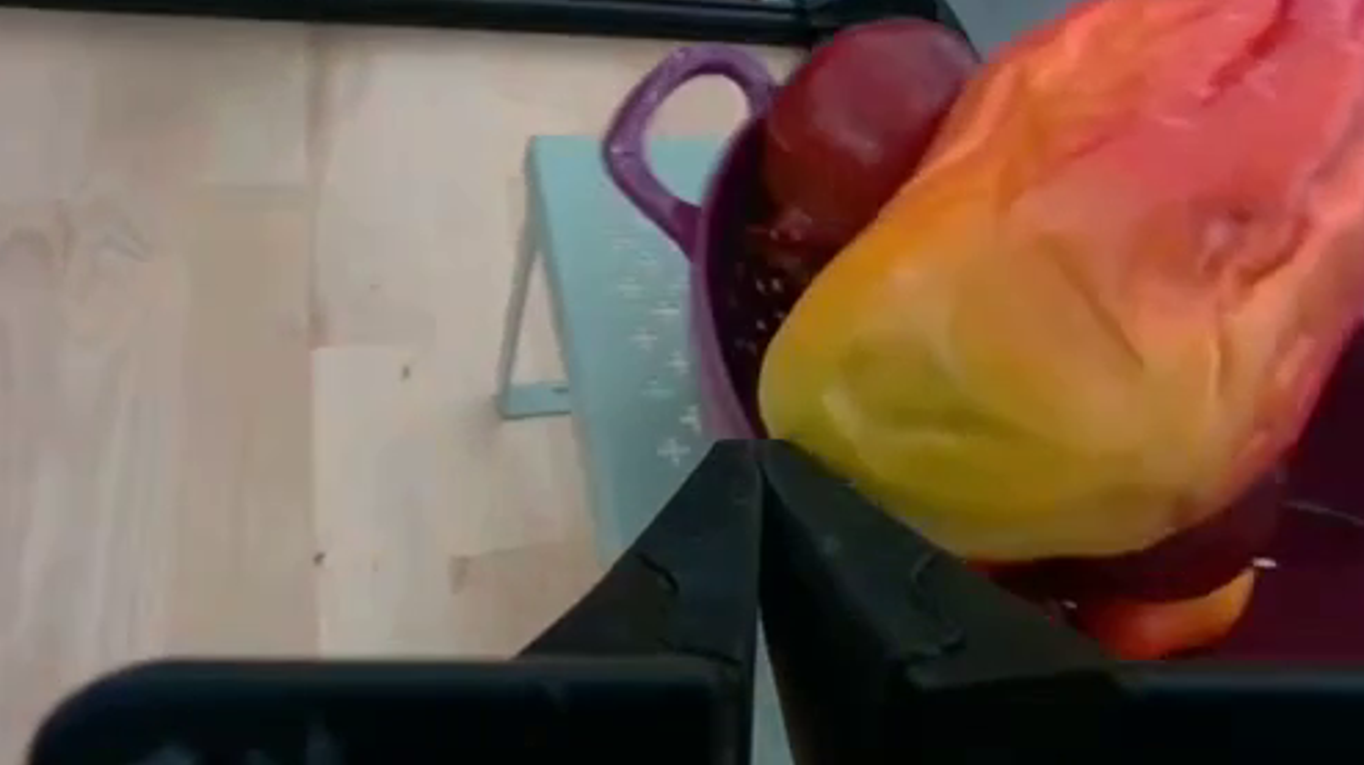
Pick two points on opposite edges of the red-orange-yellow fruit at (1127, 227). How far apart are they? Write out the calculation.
Real size ≈ 5.7 cm
Opposite edges: (962, 94), (1321, 383)
Apparent size = √((1321 - 962)² + (383 - 94)²) = 461 px
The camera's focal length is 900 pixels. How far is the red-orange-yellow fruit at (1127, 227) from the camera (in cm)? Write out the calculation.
Depth = focal length × real size / apparent size = 900 × 5.7 / 461 = 11.1 cm
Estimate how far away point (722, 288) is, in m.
0.158
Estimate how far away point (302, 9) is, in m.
0.476
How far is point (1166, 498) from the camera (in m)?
0.101
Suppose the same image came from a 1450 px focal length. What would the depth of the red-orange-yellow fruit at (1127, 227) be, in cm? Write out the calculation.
Depth = focal length × real size / apparent size = 1450 × 5.7 / 461 = 17.9 cm
